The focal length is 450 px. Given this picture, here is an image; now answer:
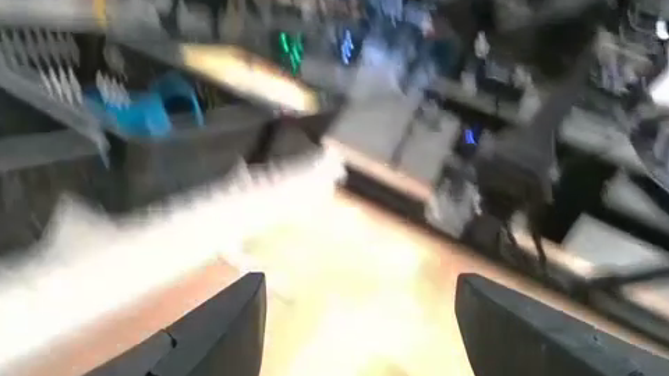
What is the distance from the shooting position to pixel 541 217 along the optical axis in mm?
964

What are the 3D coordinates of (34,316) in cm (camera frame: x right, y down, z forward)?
(-10.1, 4.3, 14.6)

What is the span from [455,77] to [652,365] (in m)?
1.07

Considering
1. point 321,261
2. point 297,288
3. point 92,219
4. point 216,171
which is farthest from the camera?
point 321,261

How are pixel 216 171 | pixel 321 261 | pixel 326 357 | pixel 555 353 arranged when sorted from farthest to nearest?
pixel 321 261 → pixel 326 357 → pixel 216 171 → pixel 555 353

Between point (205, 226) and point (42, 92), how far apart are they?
0.301 ft

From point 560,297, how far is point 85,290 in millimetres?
588

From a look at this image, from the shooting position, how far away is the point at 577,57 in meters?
0.30

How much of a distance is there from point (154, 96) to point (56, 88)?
0.06m

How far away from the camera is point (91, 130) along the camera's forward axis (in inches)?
6.41

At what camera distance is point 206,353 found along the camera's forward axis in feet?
0.21

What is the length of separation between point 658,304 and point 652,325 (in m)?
0.09

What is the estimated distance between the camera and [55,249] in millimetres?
174

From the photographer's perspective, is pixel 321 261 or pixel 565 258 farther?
pixel 565 258

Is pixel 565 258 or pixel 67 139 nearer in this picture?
pixel 67 139

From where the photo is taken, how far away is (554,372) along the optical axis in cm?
7.0

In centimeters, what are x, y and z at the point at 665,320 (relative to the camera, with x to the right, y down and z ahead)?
(44.2, 17.8, 60.2)

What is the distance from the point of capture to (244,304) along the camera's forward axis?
85 mm

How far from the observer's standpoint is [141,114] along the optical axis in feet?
0.88

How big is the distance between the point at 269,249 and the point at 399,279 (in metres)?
0.15

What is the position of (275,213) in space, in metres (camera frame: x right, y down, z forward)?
(-0.037, 0.016, 0.277)

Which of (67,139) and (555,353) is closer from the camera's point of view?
(555,353)

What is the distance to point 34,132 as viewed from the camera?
0.17 metres
